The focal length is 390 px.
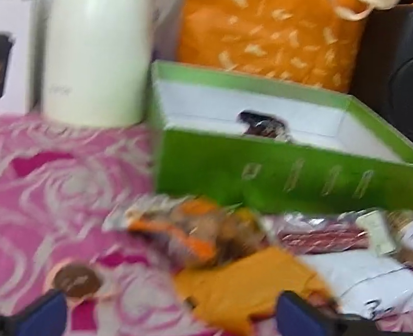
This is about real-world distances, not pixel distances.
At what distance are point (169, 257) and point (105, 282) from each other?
5.1cm

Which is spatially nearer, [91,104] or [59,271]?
[59,271]

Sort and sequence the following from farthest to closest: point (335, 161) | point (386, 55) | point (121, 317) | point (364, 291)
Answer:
point (386, 55)
point (335, 161)
point (364, 291)
point (121, 317)

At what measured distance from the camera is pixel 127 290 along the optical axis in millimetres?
217

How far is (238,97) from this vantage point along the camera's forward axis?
0.495 metres

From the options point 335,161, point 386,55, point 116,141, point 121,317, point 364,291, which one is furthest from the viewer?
point 386,55

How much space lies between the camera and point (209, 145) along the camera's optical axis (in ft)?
0.957

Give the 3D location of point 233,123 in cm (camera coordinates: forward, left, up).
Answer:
(50.7, -3.6, 5.8)

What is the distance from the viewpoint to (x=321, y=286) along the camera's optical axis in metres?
0.226

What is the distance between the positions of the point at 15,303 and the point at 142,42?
1.088 ft

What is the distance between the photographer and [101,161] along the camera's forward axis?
350 millimetres

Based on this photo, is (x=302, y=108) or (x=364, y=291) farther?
(x=302, y=108)

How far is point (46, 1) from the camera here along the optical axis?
1.352 feet

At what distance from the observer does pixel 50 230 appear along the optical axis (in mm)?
247

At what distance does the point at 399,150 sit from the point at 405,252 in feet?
0.549

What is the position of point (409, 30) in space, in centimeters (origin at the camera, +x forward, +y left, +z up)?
(44.9, -27.3, 18.9)

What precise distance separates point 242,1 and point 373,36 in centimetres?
21.4

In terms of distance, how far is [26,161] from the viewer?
1.063 feet

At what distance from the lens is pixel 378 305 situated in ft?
0.748

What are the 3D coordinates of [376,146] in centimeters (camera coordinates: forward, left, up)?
(45.6, -21.3, 3.0)

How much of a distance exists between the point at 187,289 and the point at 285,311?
0.383 feet

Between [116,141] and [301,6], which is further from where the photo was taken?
[301,6]

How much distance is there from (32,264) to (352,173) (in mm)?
264
